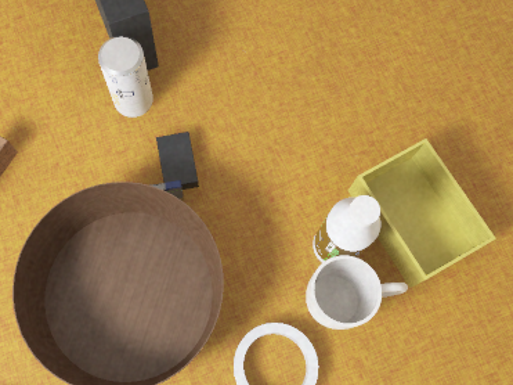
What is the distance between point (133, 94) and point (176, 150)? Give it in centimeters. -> 9.0
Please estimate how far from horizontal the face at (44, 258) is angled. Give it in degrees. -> 79
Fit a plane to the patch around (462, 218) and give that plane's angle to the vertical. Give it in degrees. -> 1
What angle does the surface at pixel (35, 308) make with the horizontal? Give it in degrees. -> 80
